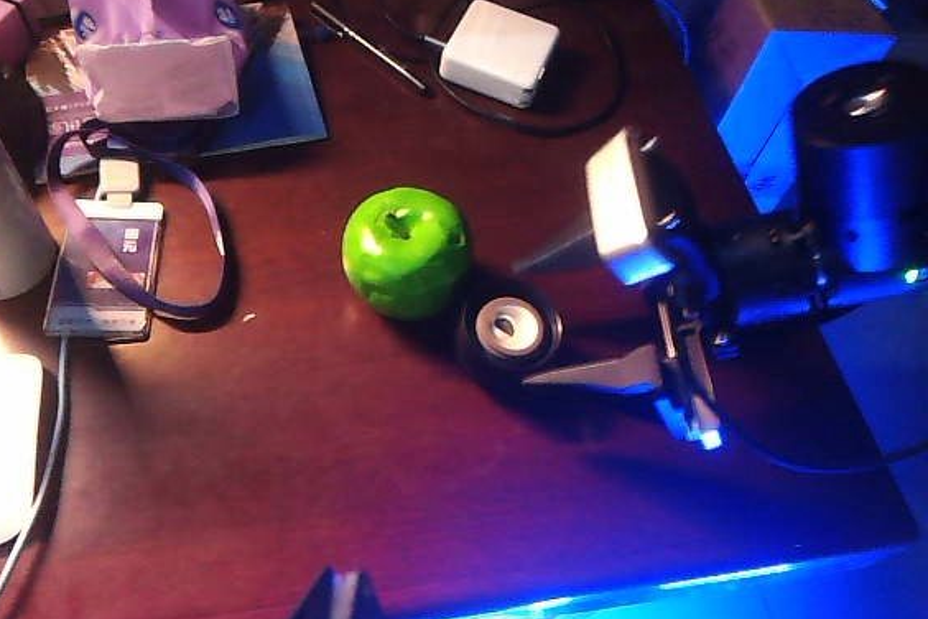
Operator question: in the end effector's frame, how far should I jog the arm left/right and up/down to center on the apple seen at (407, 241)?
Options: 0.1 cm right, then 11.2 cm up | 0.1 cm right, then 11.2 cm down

0.1 cm right, then 11.2 cm down

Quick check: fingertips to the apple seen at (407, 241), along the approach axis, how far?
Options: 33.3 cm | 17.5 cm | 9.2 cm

33.3 cm

